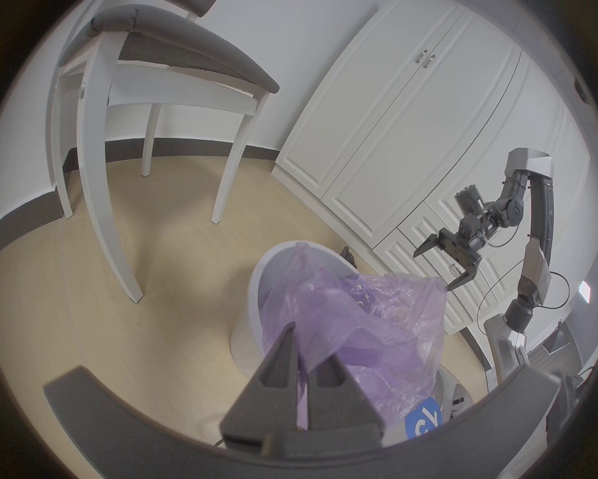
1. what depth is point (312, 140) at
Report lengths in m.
It's roughly 0.806m from the lens.
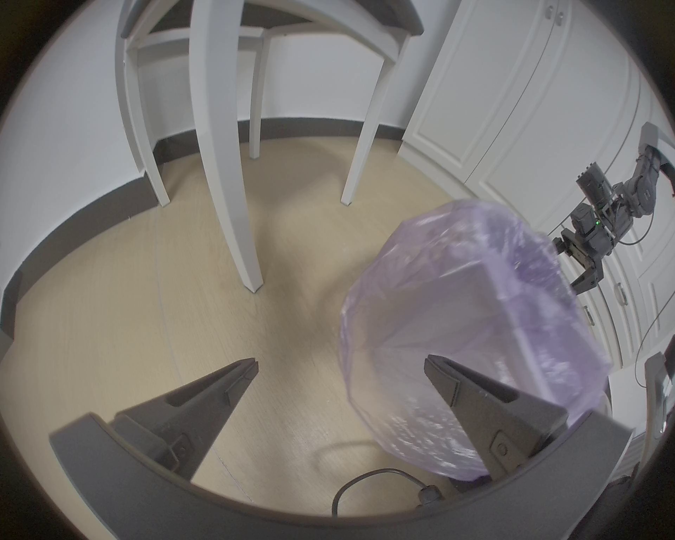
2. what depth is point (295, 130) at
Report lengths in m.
It's roughly 0.667m from the lens.
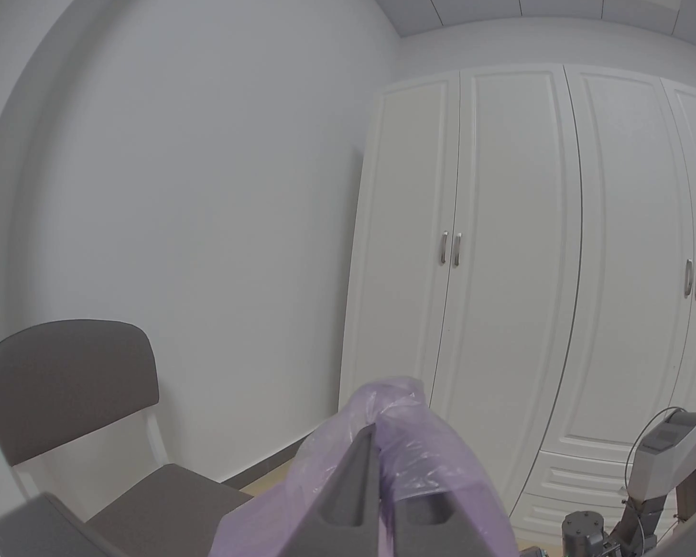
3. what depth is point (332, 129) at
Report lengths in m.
It's roughly 1.135m from the lens.
